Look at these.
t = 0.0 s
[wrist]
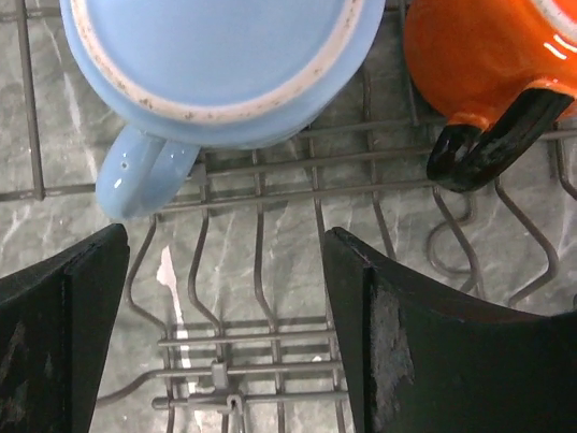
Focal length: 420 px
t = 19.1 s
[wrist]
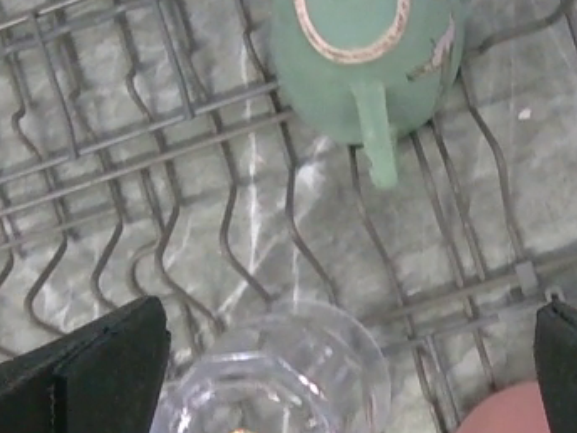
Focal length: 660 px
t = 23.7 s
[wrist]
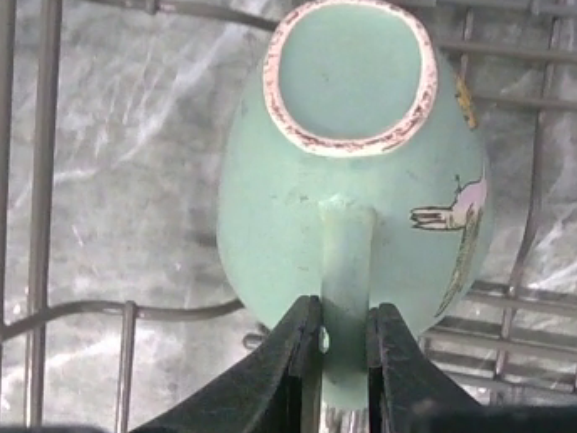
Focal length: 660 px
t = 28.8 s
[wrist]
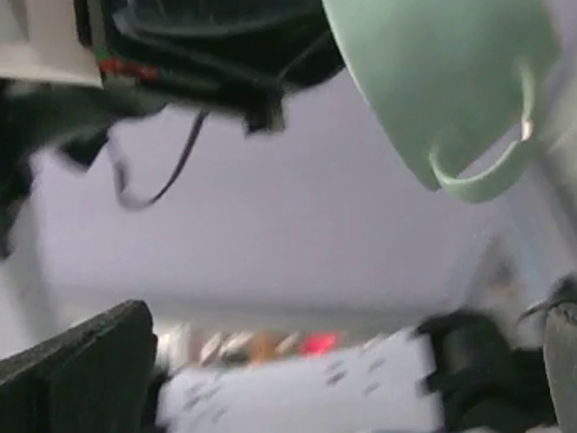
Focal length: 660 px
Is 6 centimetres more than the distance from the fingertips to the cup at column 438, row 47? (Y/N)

N

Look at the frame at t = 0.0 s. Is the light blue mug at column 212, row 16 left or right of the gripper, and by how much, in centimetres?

0.6 centimetres left

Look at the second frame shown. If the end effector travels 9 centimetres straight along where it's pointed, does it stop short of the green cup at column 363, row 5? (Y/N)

Y

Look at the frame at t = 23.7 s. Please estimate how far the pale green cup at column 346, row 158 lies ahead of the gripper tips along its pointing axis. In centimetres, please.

2.0 centimetres

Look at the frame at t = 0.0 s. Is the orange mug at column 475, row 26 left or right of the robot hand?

Right

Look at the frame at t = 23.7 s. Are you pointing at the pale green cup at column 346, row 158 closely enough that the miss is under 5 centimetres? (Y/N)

Y

